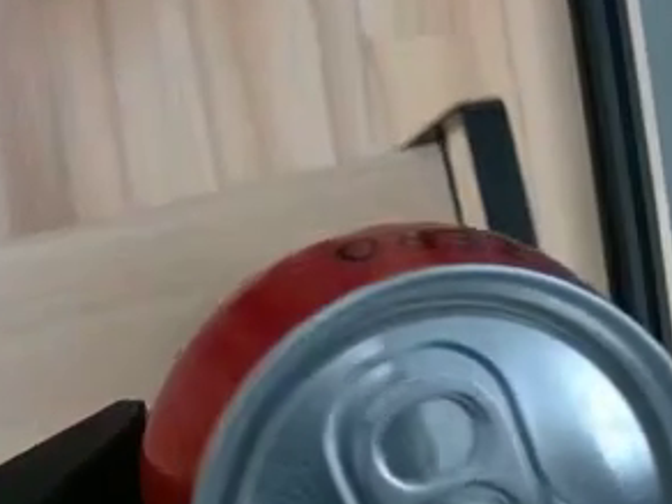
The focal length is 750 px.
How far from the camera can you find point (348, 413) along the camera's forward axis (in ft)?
0.230

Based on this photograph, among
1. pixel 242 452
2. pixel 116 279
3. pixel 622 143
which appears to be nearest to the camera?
pixel 242 452

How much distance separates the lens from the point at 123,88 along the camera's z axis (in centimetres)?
32.7

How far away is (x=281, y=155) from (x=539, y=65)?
0.139 metres

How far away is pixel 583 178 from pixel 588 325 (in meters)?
0.326

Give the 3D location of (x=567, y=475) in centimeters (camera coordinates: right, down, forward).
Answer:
(2.3, 2.2, 7.3)

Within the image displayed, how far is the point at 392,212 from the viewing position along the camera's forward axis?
7.95 inches

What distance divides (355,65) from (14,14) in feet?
0.489

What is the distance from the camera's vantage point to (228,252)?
0.629 ft

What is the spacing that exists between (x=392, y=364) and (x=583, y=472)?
2.2cm

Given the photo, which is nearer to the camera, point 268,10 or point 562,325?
point 562,325

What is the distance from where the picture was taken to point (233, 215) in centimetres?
19.3

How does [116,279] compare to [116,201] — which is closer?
[116,279]

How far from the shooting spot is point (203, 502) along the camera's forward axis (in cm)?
6.8

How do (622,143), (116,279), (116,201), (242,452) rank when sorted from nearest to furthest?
(242,452) → (116,279) → (116,201) → (622,143)

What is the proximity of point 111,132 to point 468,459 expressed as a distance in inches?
11.23

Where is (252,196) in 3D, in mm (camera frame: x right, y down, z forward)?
(-22, -14, 194)

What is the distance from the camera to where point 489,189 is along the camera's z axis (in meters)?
0.175

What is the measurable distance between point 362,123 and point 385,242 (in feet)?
0.921

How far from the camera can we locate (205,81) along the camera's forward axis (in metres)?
0.336

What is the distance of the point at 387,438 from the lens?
0.232 feet

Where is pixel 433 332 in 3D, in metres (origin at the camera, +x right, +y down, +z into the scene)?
(0.009, 0.008, 0.072)

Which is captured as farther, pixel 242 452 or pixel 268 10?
pixel 268 10
